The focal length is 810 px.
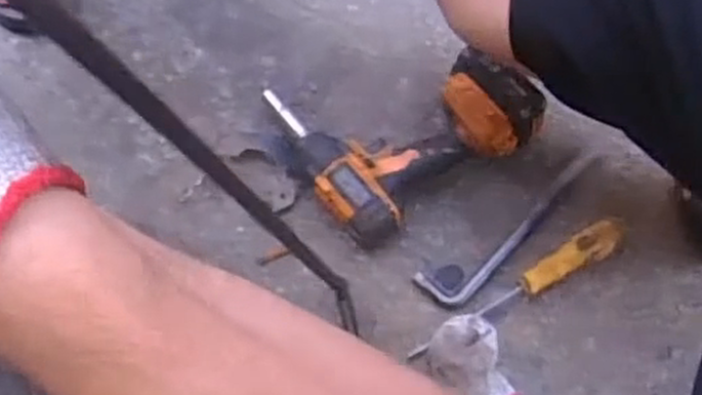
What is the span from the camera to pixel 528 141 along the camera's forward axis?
2.855 ft

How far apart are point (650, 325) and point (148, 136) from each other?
57.5 cm

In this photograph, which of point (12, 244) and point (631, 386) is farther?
point (631, 386)

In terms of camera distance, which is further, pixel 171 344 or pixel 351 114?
pixel 351 114

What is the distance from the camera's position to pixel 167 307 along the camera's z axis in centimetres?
19.1

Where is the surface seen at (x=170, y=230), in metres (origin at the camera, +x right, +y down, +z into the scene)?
(-0.191, 0.035, 0.859)

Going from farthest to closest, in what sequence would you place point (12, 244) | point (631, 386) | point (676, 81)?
point (631, 386)
point (676, 81)
point (12, 244)

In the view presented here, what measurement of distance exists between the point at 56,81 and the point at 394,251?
445 mm

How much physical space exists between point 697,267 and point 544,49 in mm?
346

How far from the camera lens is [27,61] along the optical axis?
96.1cm

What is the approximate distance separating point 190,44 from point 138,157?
6.13 inches

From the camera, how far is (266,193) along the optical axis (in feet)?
2.868

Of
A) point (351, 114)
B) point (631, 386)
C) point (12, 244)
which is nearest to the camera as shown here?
point (12, 244)

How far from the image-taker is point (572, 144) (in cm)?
87.4

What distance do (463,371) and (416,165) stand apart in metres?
0.214

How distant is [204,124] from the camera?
93.3cm

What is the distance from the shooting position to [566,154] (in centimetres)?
87.3

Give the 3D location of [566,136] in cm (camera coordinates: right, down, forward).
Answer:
(23.2, -6.5, 87.3)

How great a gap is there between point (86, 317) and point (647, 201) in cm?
78.1

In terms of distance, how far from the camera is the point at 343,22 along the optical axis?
37.91 inches

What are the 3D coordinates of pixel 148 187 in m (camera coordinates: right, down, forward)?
(-0.220, -0.011, 0.880)

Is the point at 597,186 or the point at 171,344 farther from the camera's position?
the point at 597,186

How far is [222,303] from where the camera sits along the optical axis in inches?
8.32
